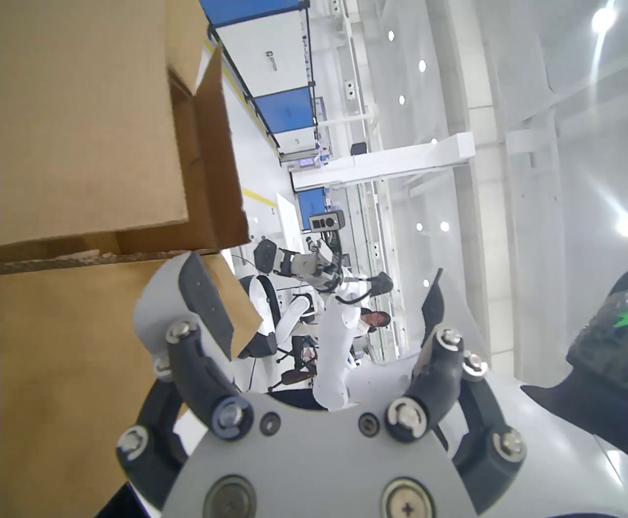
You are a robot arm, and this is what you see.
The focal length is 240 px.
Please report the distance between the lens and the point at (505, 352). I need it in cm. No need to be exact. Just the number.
487
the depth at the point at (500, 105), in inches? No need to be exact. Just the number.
147
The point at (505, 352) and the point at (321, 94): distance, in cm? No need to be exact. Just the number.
706
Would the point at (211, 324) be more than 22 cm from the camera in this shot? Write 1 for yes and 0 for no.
0
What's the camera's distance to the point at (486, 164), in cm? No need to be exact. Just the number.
409
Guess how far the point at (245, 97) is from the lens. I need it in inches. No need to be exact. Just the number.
139
